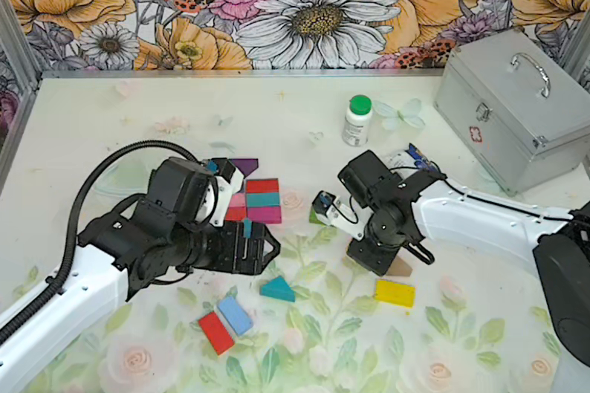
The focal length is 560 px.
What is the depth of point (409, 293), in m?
0.913
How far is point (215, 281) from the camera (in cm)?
93.6
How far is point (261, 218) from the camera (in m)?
0.987
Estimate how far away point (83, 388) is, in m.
0.828
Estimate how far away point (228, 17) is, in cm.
116.5
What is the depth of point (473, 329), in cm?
88.5
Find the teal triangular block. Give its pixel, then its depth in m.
(278, 287), 0.911 m
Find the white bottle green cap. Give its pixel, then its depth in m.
(354, 129), 1.078 m
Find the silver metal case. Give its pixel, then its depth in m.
(493, 93), 0.995 m
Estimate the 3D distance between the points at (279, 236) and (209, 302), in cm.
16.5
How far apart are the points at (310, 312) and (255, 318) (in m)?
0.088
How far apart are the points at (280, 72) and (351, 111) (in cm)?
27.8
